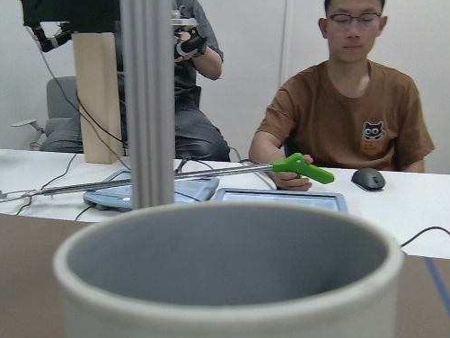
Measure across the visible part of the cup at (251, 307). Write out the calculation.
True size ≈ 7.0 cm
Endpoints: (63, 307), (394, 307)
Size in pixels = 394 - 63 = 331 px
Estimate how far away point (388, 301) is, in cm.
8.6
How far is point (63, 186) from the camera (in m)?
1.050
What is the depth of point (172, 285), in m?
0.143
